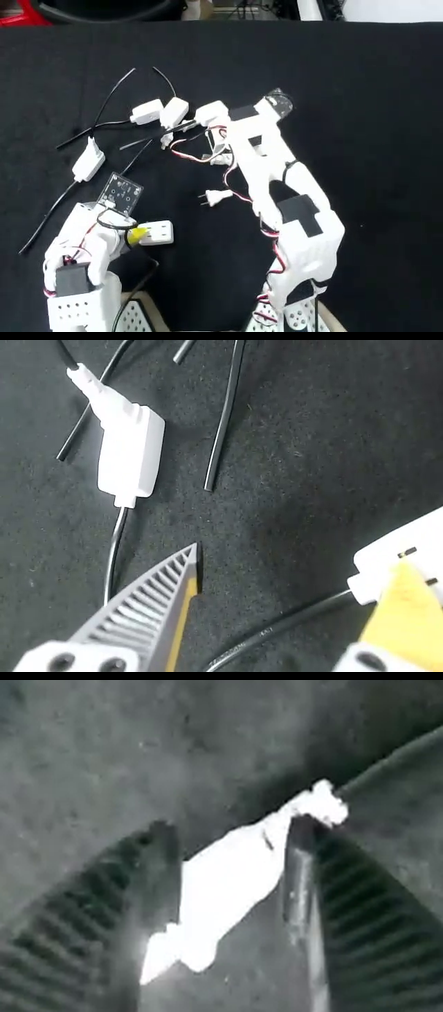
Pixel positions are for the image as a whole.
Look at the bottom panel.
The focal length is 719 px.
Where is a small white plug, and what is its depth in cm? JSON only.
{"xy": [232, 884], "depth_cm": 13.2}
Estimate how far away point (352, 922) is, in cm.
10.3
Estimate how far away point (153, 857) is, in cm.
12.1
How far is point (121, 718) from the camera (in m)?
0.133
